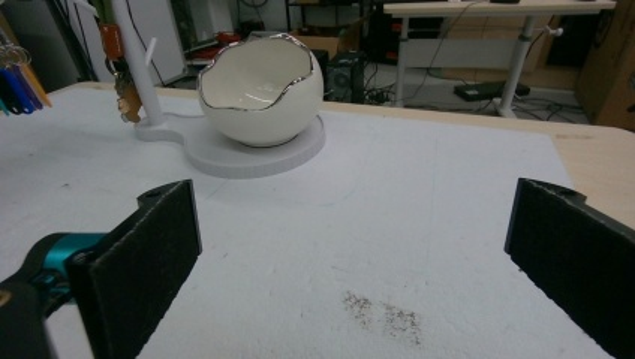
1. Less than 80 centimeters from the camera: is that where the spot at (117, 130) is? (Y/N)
Y
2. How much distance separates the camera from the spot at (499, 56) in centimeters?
It's roughly 169.6 centimeters from the lens.
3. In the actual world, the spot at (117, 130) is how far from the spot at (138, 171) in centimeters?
roughly 13.4 centimeters
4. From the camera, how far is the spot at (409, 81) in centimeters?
It's about 229.6 centimeters away.
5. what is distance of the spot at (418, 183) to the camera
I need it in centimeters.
About 31.9 centimeters.
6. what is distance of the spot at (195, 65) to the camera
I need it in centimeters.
Around 246.3 centimeters.
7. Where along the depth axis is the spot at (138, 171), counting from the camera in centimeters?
Roughly 36.0 centimeters from the viewpoint.
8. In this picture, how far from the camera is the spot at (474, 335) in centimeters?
It's 19.3 centimeters away.
